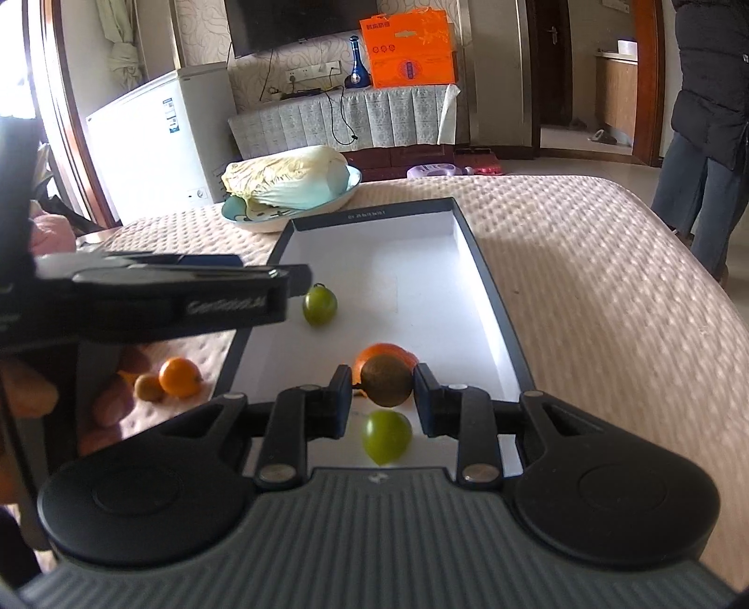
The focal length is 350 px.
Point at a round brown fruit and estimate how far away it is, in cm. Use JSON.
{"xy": [387, 381], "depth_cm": 12.9}
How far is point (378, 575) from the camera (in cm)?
3.4
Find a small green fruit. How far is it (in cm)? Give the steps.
Pixel: (319, 305)
Opposite edges: (307, 321), (331, 291)
Size in pixels = sqrt((331 - 307)**2 + (321 - 291)**2) = 38 px
Physical size ~ 3.0 cm
Distance from the camera = focal length * physical size / size in pixels = 350 * 3.0 / 38 = 27.6 cm
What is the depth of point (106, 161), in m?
1.554
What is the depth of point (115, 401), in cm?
11.6
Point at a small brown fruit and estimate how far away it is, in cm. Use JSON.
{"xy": [149, 388], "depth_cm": 21.9}
